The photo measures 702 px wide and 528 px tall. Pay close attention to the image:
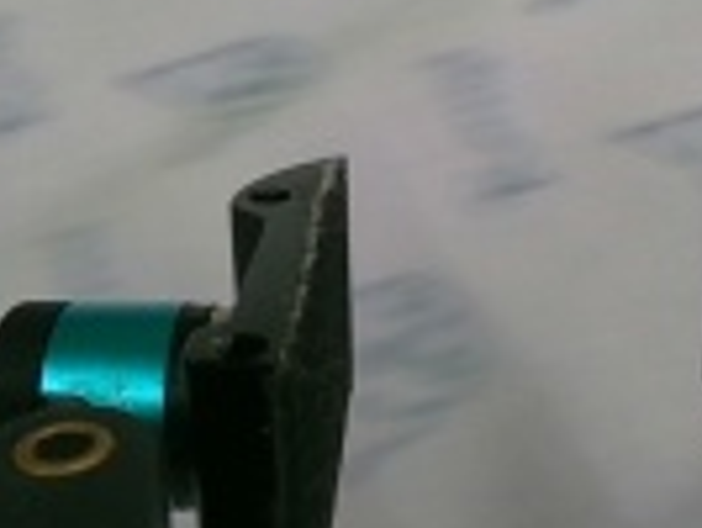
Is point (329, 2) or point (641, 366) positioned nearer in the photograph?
point (641, 366)

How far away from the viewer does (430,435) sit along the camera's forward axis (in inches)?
5.95

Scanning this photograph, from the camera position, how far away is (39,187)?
179 millimetres

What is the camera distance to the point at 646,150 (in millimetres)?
169

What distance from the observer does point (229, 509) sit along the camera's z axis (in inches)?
3.02

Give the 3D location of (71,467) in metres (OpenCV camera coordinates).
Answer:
(-0.016, 0.012, 0.069)

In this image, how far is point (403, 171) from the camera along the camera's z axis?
0.172m

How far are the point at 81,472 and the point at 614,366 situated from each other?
9.8 cm

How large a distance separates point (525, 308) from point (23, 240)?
0.248ft

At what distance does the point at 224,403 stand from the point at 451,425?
8.0 centimetres

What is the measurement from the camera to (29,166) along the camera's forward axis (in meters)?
0.181

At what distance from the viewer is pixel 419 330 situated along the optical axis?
159 millimetres

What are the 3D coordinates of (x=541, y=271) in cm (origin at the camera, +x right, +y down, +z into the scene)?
(2.7, 0.1, 16.1)

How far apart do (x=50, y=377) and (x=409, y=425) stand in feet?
0.255

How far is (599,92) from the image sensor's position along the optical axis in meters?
0.175

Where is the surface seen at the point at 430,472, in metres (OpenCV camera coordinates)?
(0.010, 0.027, 0.149)

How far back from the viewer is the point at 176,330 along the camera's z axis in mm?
83

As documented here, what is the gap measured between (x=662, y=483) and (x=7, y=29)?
0.426ft
